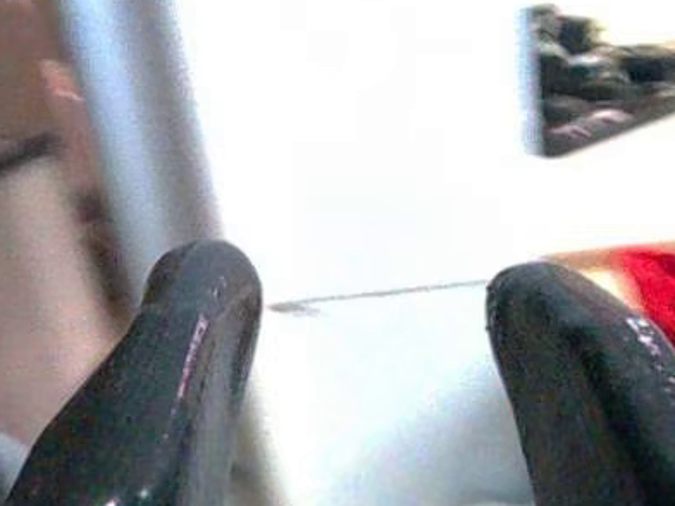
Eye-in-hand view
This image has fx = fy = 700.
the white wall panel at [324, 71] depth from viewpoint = 11.6 in
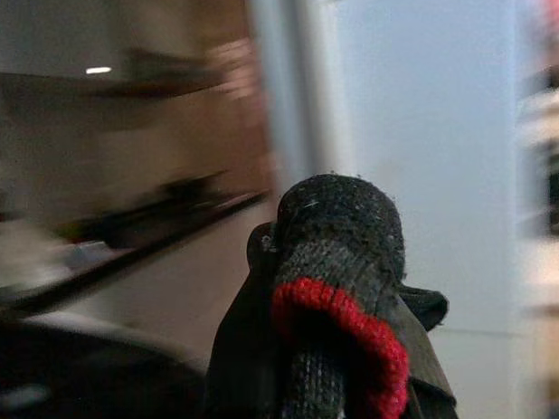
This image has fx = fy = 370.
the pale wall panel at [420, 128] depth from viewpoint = 10.7 in
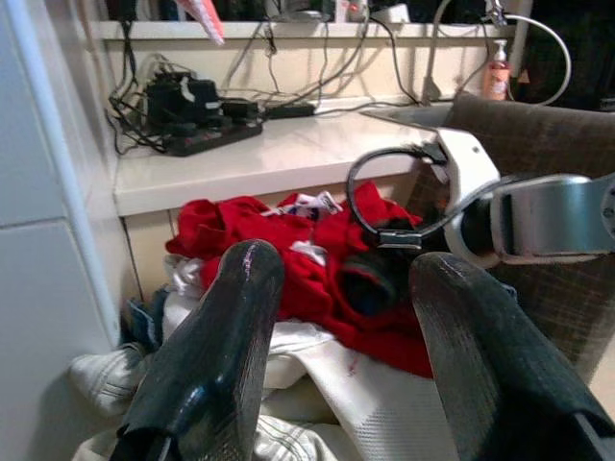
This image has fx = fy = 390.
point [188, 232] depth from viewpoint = 13.9 in
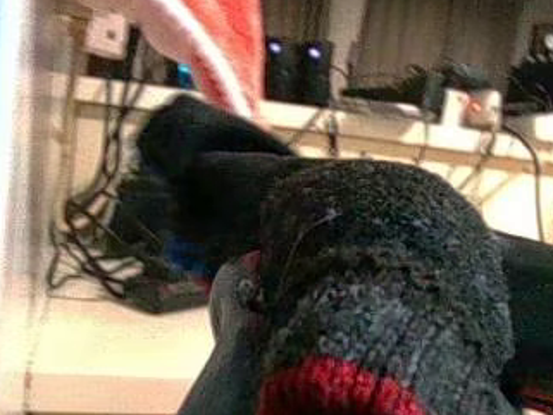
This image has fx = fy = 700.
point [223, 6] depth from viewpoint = 14.2 in
